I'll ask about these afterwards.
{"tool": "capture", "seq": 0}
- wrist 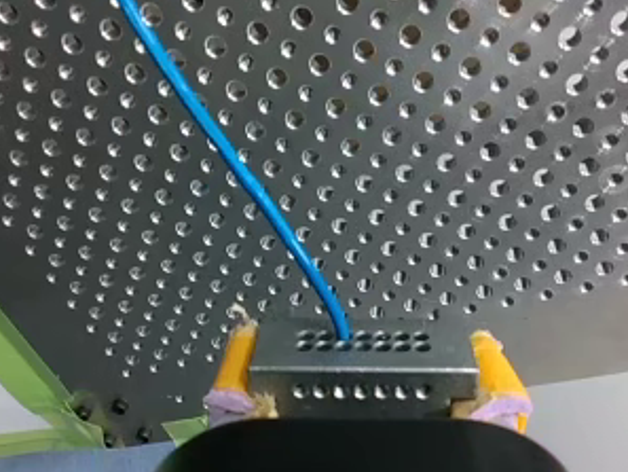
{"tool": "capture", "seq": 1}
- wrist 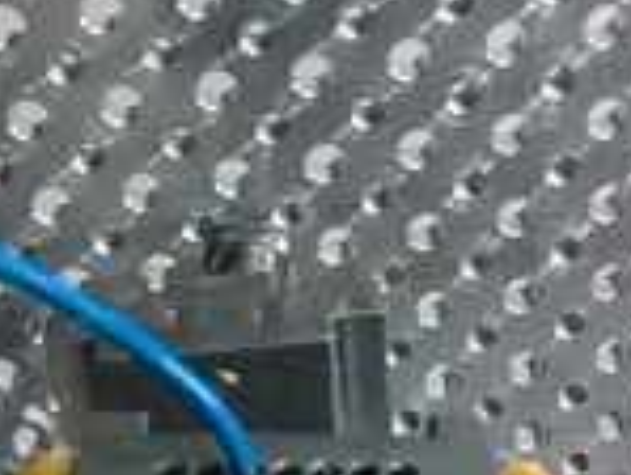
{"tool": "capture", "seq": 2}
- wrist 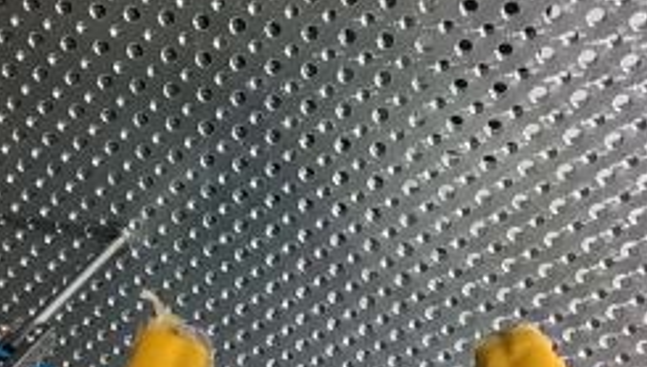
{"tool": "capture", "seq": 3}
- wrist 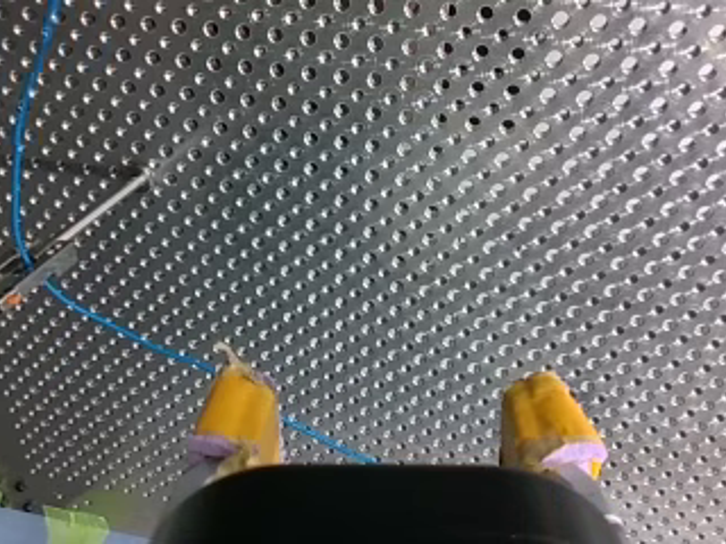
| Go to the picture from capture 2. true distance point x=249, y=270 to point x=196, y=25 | 15.1 cm |
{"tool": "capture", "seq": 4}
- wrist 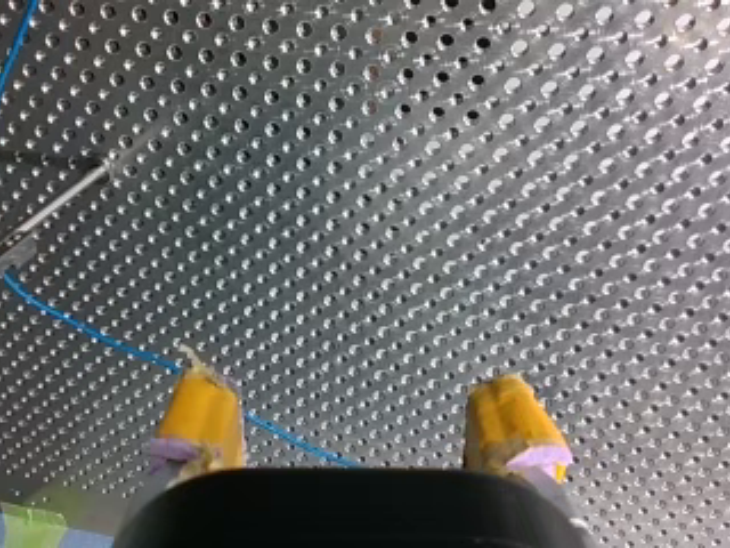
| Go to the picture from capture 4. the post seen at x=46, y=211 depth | 40.1 cm |
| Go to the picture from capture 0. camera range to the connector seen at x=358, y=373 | 11.6 cm |
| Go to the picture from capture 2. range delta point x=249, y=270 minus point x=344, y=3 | 7.9 cm |
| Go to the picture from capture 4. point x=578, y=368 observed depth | 47.7 cm |
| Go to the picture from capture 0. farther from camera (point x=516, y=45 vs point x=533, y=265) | Point x=533, y=265 |
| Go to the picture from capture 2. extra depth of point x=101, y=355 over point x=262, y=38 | 12.0 cm |
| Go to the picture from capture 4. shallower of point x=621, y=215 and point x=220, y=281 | Point x=621, y=215 |
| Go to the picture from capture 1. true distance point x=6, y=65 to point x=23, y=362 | 7.2 cm |
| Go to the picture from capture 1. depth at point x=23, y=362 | 29.3 cm |
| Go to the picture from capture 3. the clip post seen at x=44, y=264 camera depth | 36.1 cm |
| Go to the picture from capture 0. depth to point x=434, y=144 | 28.8 cm |
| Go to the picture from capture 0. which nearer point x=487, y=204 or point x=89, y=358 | Point x=487, y=204 |
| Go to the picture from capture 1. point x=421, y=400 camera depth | 30.4 cm |
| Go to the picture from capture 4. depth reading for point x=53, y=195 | 48.0 cm |
